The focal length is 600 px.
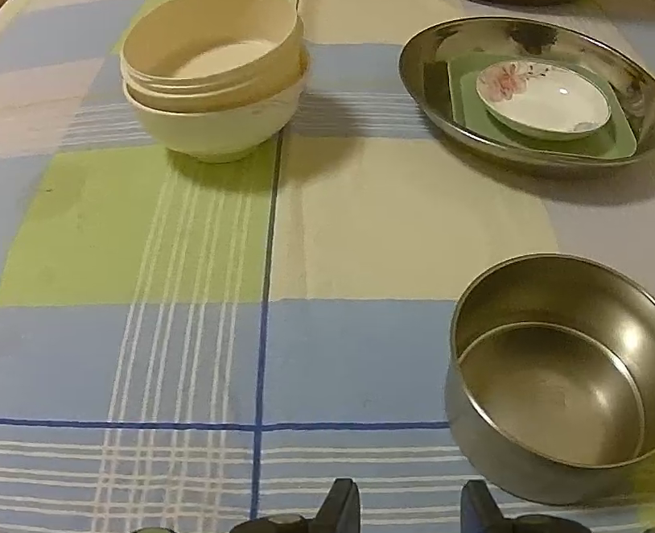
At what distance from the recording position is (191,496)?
10.02 inches

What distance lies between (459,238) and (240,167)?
6.18 inches

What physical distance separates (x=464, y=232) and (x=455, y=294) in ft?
0.17

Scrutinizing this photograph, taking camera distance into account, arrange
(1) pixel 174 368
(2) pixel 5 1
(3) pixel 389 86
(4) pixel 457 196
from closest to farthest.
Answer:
(1) pixel 174 368 → (4) pixel 457 196 → (3) pixel 389 86 → (2) pixel 5 1

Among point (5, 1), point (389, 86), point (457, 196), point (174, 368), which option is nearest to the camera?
point (174, 368)

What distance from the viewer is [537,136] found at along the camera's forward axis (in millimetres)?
401

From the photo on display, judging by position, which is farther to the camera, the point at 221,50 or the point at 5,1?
the point at 5,1

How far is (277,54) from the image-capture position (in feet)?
1.13

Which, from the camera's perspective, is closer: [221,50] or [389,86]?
[221,50]

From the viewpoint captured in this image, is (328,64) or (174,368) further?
(328,64)

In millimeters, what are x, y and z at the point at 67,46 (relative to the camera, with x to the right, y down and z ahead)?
(-271, -231, 550)

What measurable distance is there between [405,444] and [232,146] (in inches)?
8.44

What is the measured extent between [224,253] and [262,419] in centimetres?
11.4

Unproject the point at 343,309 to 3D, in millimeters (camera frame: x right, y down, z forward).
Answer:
(8, 23, 322)

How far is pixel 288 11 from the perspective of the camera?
37.6cm

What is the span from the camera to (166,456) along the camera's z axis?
0.27m

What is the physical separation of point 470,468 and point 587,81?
330 millimetres

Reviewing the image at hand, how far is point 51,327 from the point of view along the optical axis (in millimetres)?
320

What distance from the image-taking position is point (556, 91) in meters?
0.45

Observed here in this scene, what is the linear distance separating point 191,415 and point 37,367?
98 mm

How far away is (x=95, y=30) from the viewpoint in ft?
1.87

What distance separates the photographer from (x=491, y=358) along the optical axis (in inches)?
11.43

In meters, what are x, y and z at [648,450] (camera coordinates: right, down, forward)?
(0.141, 0.079, 0.229)
